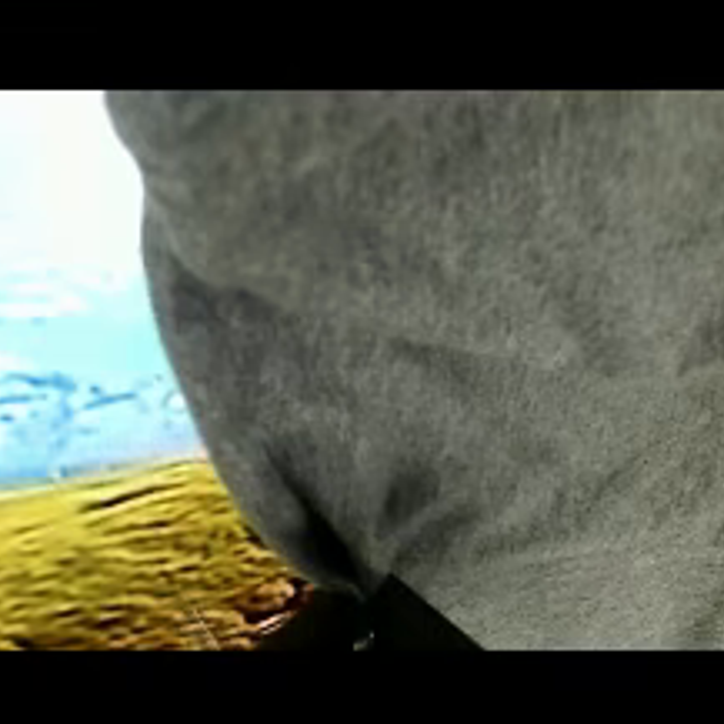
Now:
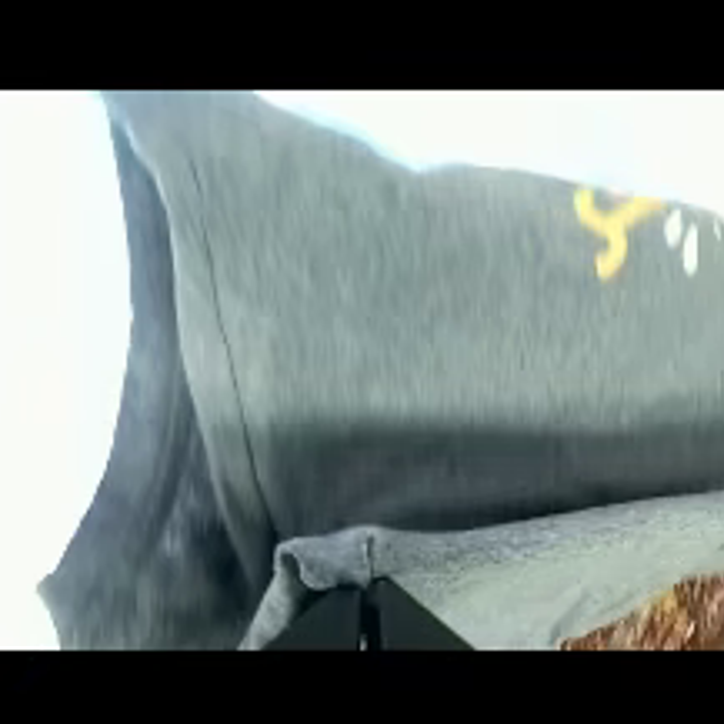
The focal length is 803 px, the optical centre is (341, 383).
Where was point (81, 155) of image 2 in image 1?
out of view
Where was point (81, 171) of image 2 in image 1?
out of view
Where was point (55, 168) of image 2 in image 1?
out of view
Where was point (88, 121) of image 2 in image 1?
out of view
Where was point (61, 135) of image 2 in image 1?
out of view
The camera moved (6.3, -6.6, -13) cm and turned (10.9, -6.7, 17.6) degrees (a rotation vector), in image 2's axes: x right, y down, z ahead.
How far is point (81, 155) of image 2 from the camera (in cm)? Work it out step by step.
Match in image 1: out of view, so can't triangulate
Depth ≈ 23.8 cm
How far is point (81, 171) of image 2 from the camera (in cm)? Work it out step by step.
Match in image 1: out of view, so can't triangulate
Depth ≈ 23.9 cm
